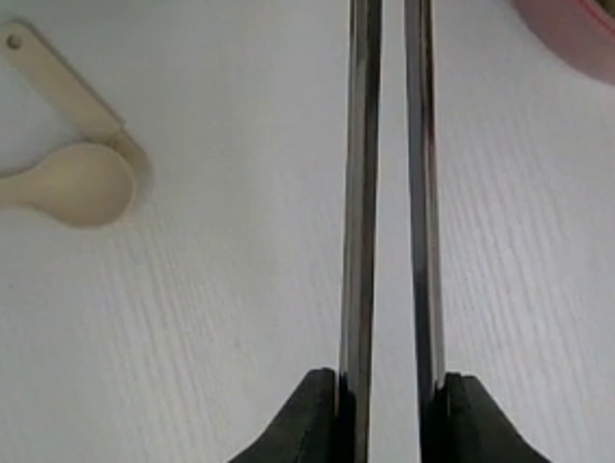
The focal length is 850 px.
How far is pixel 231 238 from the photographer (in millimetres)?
357

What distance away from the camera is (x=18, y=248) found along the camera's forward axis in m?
0.360

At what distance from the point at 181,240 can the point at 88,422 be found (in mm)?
87

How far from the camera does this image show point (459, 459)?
4.07 inches

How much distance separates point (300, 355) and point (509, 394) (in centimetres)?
9.3

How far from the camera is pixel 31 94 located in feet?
1.162

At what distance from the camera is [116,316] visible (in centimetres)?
36.1

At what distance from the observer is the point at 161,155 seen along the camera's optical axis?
35.5cm

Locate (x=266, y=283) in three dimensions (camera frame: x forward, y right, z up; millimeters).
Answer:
(359, -16, -22)

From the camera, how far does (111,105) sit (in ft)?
1.161

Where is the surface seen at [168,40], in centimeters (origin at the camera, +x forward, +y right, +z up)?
(35.1, -5.4, 7.6)

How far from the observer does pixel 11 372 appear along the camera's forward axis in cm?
36.4

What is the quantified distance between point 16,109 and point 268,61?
0.101 meters

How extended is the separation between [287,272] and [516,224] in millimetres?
99

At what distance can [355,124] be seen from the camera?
0.341 m

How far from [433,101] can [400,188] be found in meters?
0.038

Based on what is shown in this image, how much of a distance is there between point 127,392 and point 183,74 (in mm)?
133

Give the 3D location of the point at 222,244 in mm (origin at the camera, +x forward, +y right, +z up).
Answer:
(358, -34, -6)
